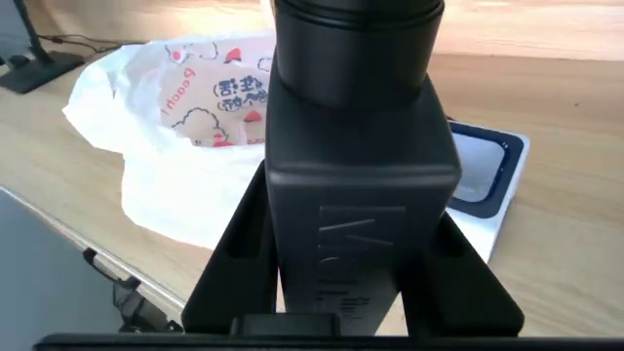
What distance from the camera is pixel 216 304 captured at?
6.6 cm

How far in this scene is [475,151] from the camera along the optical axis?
0.274m

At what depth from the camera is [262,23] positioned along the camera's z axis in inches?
26.99

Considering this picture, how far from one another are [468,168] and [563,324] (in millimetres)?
128

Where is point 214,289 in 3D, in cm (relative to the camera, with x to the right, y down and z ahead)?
(-2.1, 2.5, 7.0)

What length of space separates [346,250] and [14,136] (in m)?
0.860

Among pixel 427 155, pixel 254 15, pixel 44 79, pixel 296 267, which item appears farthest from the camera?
pixel 44 79

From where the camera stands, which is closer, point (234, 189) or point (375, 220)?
point (375, 220)

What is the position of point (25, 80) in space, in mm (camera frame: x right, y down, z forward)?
(-772, -252, 860)

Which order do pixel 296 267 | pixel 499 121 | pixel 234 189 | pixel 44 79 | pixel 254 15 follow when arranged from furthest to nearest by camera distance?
pixel 44 79 → pixel 254 15 → pixel 499 121 → pixel 234 189 → pixel 296 267

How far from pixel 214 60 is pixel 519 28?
436mm

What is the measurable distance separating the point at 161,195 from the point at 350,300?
0.896 feet

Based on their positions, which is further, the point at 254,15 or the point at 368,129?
the point at 254,15

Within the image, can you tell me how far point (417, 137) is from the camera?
2.46 inches

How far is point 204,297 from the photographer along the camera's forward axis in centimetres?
6.8

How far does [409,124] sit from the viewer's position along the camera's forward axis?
0.211ft

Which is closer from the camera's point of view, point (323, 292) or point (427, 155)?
point (427, 155)

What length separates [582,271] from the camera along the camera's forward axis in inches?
9.86

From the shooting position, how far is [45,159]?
1.841 ft

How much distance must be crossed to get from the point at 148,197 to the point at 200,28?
0.611 metres

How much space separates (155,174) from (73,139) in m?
0.429

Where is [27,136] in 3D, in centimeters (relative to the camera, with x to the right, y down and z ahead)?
(-57.6, -7.7, 64.5)

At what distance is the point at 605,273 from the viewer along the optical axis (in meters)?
0.247
